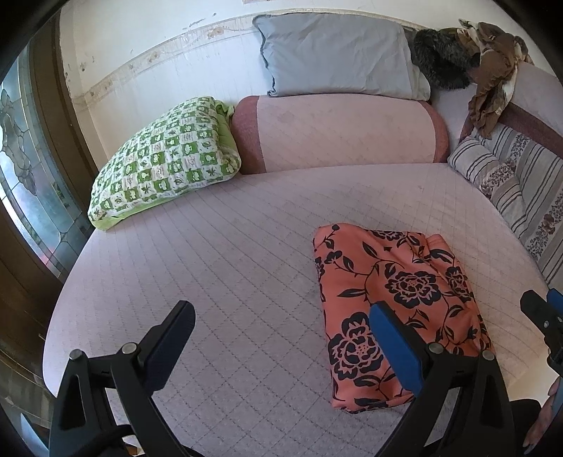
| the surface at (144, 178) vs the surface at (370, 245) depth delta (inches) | 6.9 |
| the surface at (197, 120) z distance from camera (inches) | 21.4 |
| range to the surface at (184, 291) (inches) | 14.0 |
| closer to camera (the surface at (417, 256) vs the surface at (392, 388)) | surface at (392, 388) |
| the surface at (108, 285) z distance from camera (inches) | 14.9 |
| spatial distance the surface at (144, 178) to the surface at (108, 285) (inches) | 11.9 |
